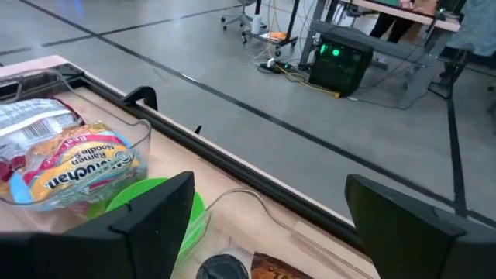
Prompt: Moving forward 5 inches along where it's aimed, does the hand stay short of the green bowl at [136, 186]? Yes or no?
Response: Yes.

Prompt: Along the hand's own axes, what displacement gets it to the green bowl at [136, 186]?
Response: 6.4 inches to the left, then 4.8 inches down, then 7.9 inches forward.

